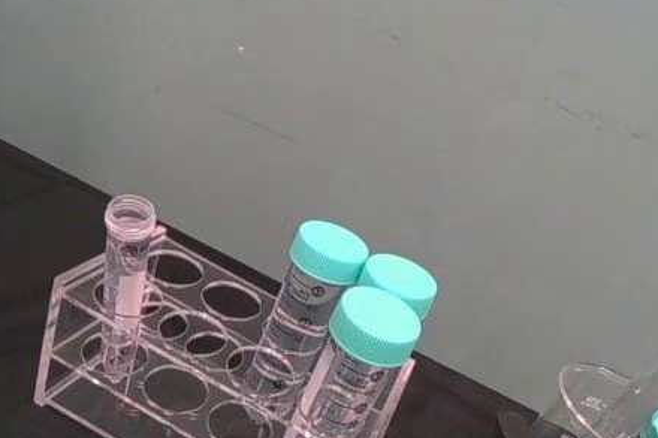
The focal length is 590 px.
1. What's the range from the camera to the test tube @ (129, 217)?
22.7 centimetres.
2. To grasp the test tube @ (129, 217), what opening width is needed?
1.6 centimetres.
